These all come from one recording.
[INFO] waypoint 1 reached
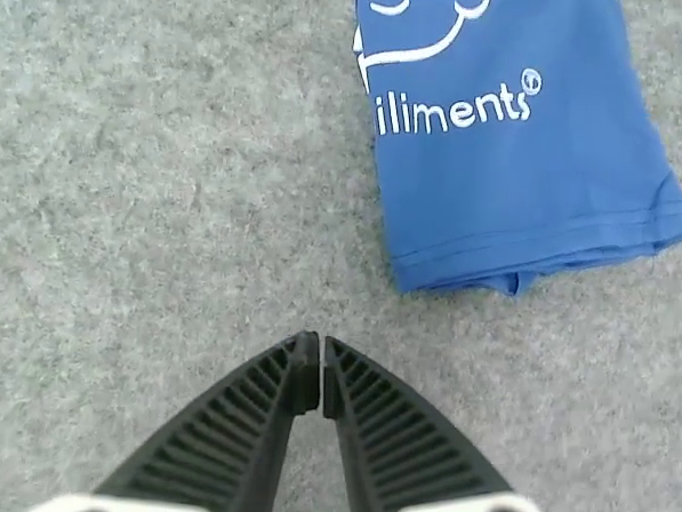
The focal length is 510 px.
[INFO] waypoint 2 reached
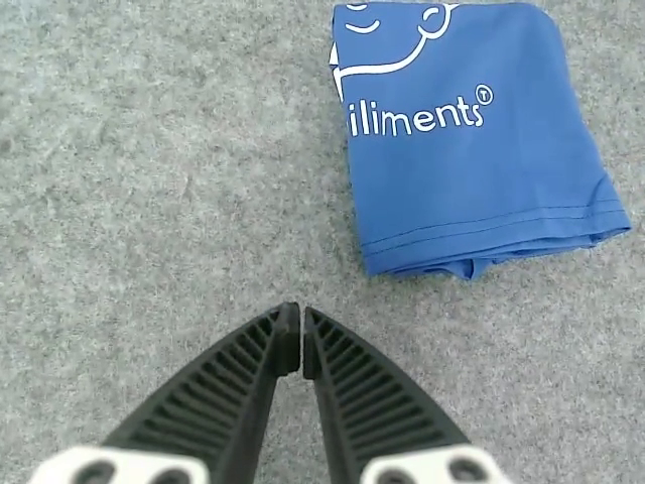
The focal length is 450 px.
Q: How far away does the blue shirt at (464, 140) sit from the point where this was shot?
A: It's 25.8 cm away.
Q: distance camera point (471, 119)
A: Close to 26.4 cm.
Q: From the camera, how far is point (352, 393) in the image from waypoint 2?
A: That's 9.7 cm.
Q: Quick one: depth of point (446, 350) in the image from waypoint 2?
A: Maybe 25.3 cm.
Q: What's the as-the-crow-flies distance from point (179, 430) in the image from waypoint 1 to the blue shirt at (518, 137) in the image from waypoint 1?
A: I get 21.9 cm.
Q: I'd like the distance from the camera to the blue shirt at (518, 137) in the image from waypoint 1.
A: About 25.5 cm from the camera.
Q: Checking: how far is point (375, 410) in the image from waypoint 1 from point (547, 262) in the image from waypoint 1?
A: Roughly 16.1 cm.
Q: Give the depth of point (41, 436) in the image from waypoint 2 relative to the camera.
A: Its depth is about 21.1 cm.
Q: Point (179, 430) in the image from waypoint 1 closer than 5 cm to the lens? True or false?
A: false
